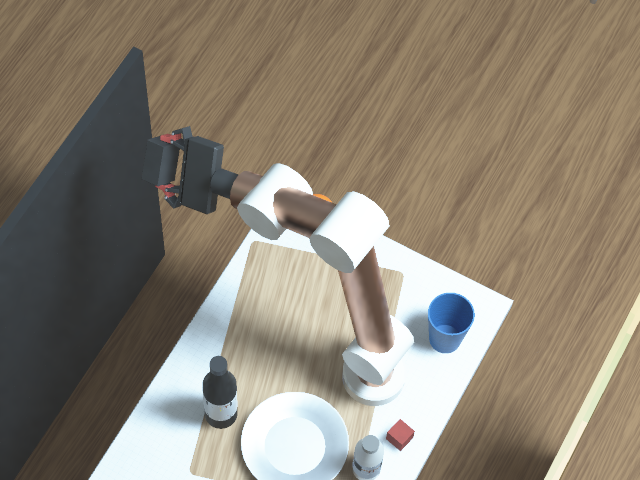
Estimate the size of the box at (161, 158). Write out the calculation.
Physical size ≈ 8.0 cm
Edge pixels: (157, 185), (164, 142)
Apparent size = √((164 − 157)² + (185 − 142)²) = 44 px
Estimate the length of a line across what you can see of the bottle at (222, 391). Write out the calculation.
Physical size ≈ 5.7 cm
Edge pixels: (203, 393), (236, 391)
Apparent size = √((236 − 203)² + (393 − 391)²) = 33 px
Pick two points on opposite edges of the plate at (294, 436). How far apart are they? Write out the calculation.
Physical size ≈ 18.9 cm
Edge pixels: (242, 436), (347, 436)
Apparent size = 347 − 242 = 105 px
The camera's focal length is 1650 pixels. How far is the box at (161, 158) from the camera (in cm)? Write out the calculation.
Depth = focal length × physical size / apparent size = 1650 × 8.0 / 44 = 300.0 cm
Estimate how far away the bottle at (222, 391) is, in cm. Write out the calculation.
Depth = focal length × physical size / apparent size = 1650 × 5.7 / 33 = 285.0 cm
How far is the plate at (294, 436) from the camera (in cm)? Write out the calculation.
Depth = focal length × physical size / apparent size = 1650 × 18.9 / 105 = 297.0 cm
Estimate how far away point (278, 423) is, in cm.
299.1
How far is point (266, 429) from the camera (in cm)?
298.3
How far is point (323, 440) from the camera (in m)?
2.979
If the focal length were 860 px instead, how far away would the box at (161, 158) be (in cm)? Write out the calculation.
Depth = focal length × physical size / apparent size = 860 × 8.0 / 44 = 156.4 cm
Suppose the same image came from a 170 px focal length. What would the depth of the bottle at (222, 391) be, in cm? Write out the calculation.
Depth = focal length × physical size / apparent size = 170 × 5.7 / 33 = 29.4 cm
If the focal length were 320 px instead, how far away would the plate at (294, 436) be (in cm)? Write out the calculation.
Depth = focal length × physical size / apparent size = 320 × 18.9 / 105 = 57.6 cm
